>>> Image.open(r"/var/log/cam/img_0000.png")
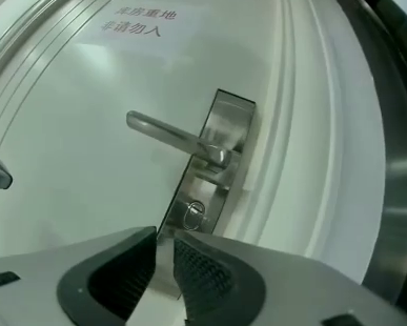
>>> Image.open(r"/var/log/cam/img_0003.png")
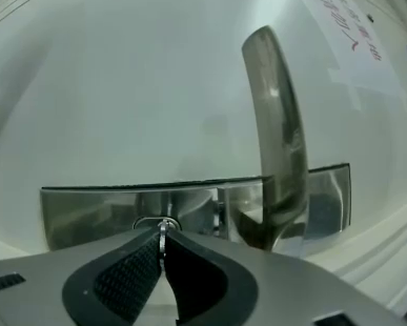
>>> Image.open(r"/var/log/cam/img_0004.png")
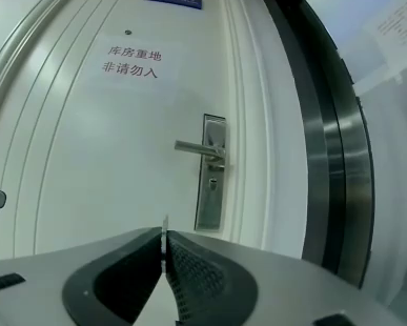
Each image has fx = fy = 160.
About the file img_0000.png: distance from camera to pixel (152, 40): 11 inches
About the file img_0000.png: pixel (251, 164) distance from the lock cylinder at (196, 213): 4 inches
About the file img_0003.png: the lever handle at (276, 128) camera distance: 3 inches
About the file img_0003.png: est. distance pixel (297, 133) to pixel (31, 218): 10 inches
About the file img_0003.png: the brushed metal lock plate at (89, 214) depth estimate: 5 inches
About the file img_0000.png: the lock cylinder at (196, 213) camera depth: 9 inches
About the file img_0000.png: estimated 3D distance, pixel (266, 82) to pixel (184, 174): 9 inches
